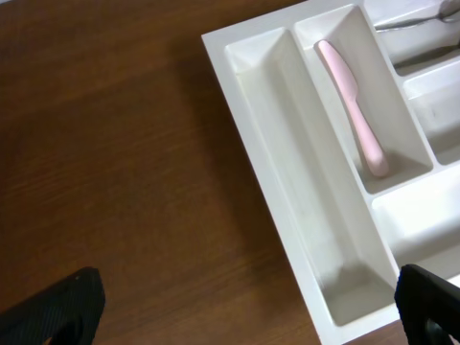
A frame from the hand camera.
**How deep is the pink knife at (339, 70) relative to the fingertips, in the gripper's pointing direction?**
Roughly 12.5 in.

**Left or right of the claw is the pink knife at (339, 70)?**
Right!

